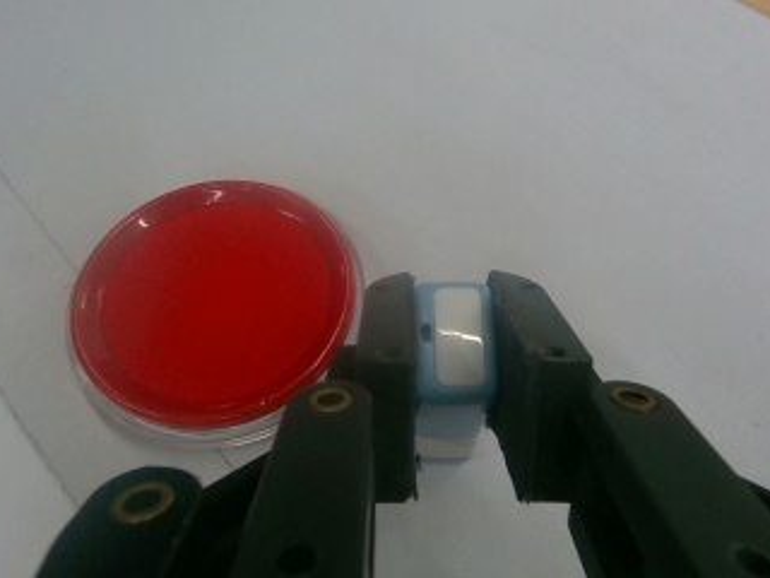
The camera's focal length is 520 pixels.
- Let's figure out how wide the round red dish at 215,297 is. Reply in plain English.
- Probably around 2.9 inches.
- what is distance of the round red dish at 215,297 to the camera
Reply in plain English.
- Approximately 5.7 inches.
